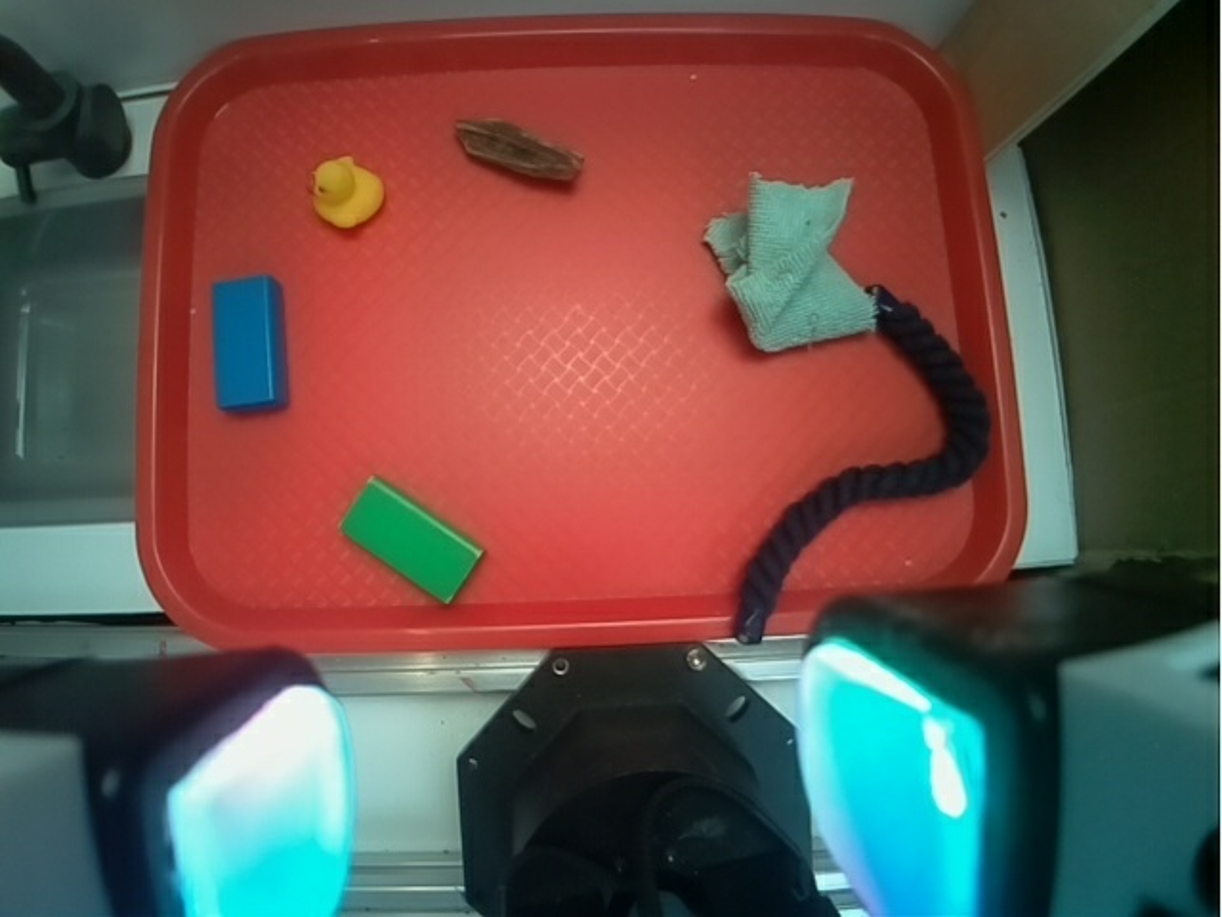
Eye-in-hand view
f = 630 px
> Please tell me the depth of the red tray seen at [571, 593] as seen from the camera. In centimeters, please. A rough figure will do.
That's 30 centimeters.
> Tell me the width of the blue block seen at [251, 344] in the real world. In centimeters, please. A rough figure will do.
That'd be about 3 centimeters.
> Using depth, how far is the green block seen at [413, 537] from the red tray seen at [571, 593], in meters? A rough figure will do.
It's about 0.08 meters.
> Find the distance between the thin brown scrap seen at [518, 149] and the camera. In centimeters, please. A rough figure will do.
That's 31 centimeters.
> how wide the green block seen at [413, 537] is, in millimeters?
31 millimeters, roughly.
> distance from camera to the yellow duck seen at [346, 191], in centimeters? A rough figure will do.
It's roughly 30 centimeters from the lens.
